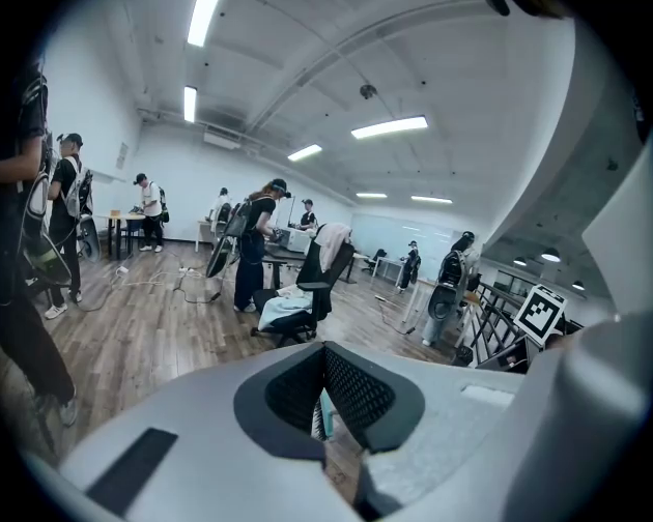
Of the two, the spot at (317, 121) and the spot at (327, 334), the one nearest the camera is the spot at (327, 334).
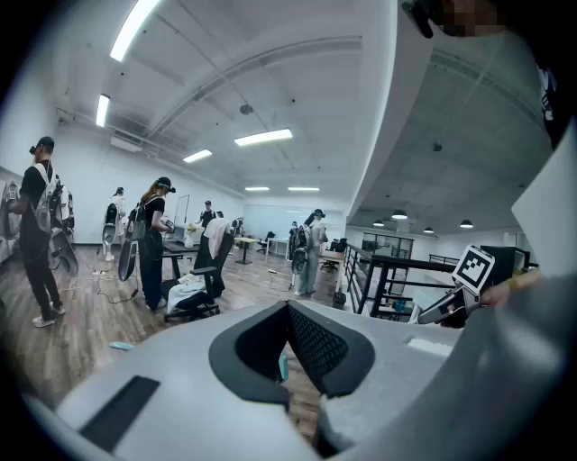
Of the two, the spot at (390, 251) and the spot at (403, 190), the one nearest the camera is the spot at (403, 190).
